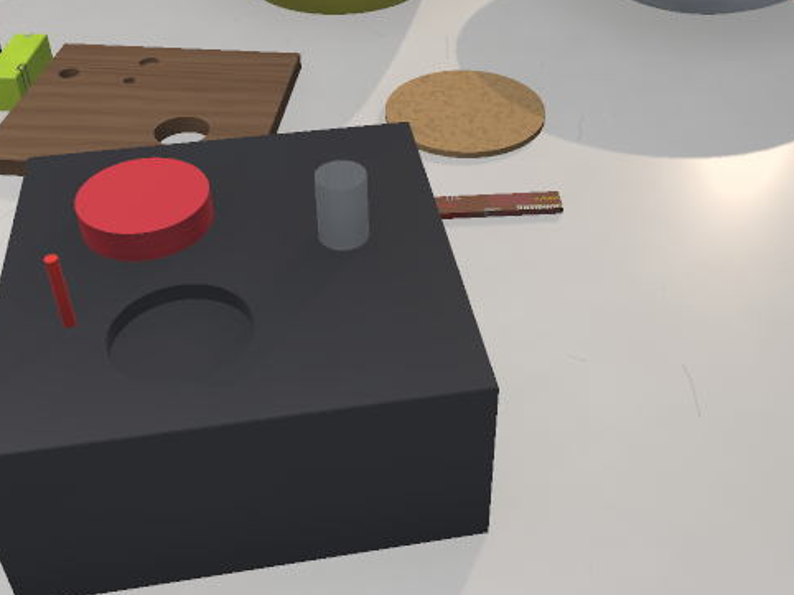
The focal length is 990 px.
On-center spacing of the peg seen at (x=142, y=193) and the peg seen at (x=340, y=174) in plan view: 0.076 m
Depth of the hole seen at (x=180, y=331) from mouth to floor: 0.007 m
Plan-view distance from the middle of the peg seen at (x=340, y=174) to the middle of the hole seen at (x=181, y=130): 0.205 m
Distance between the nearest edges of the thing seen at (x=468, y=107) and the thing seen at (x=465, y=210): 0.040 m
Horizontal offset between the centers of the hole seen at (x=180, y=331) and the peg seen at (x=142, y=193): 0.066 m
